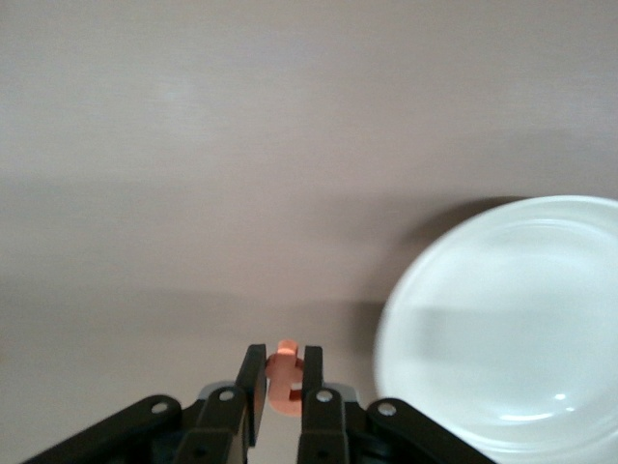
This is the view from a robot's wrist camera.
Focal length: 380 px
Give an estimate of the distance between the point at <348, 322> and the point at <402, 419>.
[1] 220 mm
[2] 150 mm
2

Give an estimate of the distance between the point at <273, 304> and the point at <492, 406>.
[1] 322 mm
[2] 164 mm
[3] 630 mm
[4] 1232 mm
2

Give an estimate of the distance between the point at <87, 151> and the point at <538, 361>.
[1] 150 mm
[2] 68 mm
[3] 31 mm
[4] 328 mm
4

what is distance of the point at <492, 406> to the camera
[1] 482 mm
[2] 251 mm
2

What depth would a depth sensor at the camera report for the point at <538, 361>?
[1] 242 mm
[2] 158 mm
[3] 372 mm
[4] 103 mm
1

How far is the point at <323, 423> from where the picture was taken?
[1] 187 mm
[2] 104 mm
2

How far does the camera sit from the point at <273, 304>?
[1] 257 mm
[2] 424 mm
1

